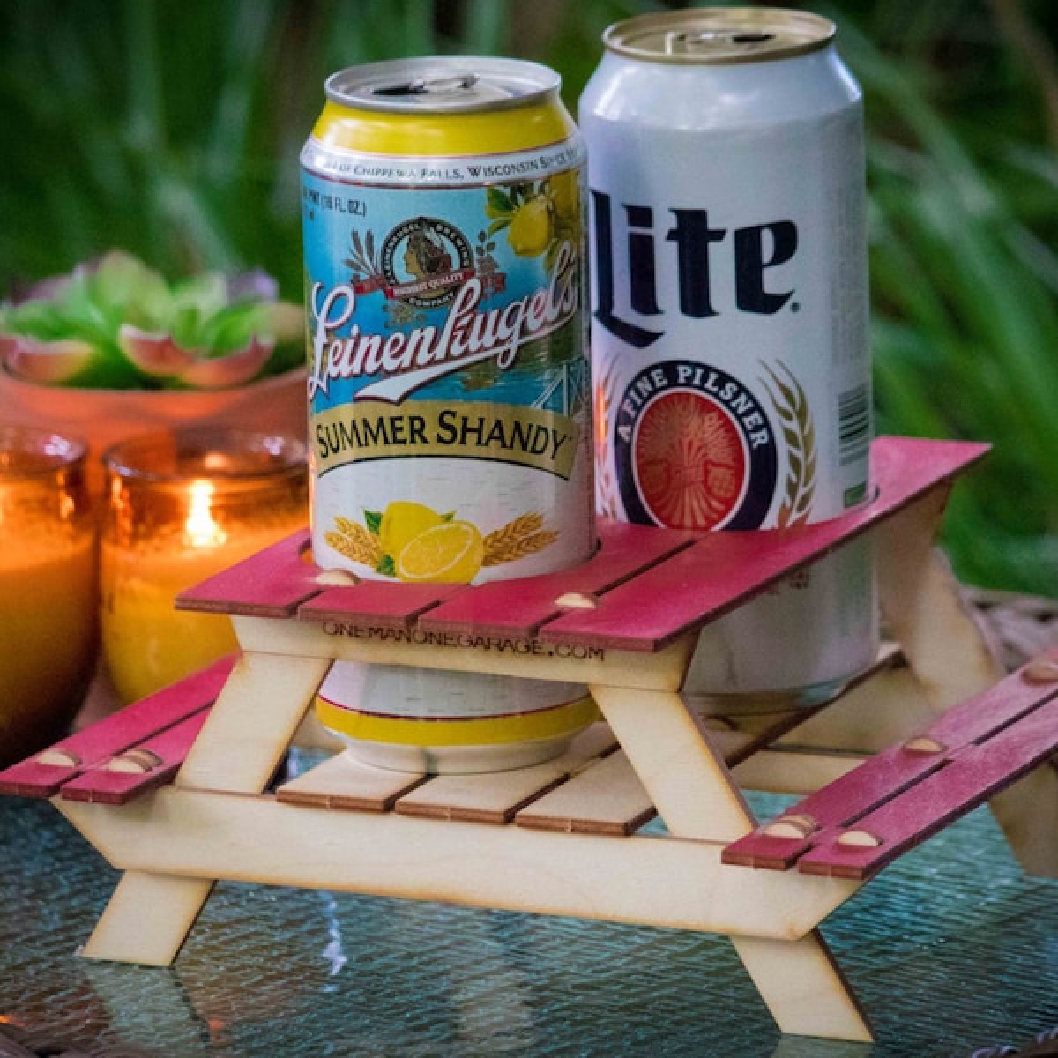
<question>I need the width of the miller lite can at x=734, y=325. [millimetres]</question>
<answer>It measures about 62 mm.</answer>
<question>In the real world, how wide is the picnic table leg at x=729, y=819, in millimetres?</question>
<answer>Just about 16 mm.</answer>
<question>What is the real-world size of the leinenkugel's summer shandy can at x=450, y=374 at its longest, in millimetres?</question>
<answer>154 mm, roughly.</answer>
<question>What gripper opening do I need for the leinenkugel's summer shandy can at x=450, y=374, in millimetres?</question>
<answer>roughly 60 mm</answer>
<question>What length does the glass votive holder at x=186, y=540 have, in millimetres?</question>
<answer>Estimated 76 mm.</answer>
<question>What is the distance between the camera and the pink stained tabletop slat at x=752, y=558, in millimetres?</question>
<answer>That's 798 mm.</answer>
